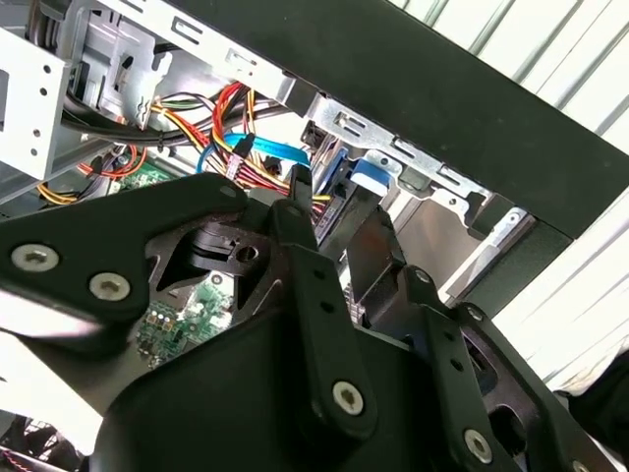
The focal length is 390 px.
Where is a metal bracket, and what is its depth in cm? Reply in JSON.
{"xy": [37, 74], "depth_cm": 16.1}
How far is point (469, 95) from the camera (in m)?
0.14
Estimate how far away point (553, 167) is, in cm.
14.7
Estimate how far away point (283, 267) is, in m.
0.09
